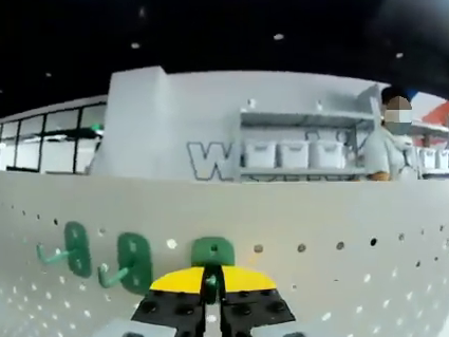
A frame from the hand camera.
How far are the upright white perforated mounting plate located at (345, 292) and the green plastic hook located at (211, 255) from each other?
=> 9 cm
what depth is the green plastic hook at
=> 12 cm
